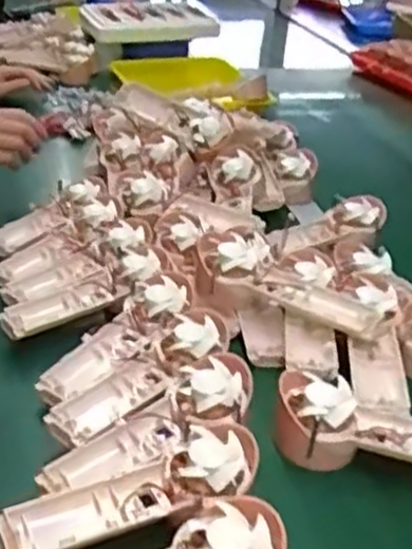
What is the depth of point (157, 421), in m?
0.520
